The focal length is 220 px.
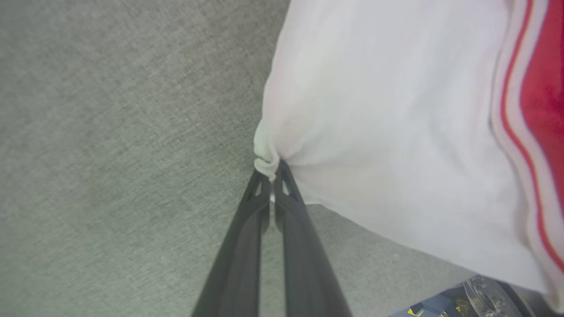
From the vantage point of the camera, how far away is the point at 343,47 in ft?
0.283

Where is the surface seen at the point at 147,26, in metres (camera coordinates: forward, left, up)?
(0.076, 0.048, 0.046)

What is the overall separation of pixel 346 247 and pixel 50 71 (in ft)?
0.513

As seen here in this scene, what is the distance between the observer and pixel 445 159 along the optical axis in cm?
10.4

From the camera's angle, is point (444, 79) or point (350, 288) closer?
point (444, 79)

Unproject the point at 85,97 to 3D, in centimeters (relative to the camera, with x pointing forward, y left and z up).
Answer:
(8.3, 7.8, 2.2)

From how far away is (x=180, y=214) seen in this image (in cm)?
10.2

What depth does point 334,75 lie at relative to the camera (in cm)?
8.9

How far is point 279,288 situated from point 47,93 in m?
0.145

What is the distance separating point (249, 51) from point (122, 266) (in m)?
0.126

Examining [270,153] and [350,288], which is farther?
[350,288]

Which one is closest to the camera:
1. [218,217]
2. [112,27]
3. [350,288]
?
[112,27]

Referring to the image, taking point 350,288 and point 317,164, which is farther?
point 350,288

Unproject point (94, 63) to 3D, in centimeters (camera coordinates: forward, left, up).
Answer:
(7.9, 7.1, 3.4)

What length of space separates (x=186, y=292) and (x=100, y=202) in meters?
0.067

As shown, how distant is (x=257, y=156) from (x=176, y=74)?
46mm

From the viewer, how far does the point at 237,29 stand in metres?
0.077

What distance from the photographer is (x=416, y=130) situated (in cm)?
9.8

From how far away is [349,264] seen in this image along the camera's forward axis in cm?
12.1

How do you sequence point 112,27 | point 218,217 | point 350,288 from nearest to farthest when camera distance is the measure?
point 112,27, point 218,217, point 350,288

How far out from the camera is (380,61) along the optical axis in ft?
0.289

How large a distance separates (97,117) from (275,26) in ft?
0.262

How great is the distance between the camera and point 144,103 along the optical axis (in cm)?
8.4
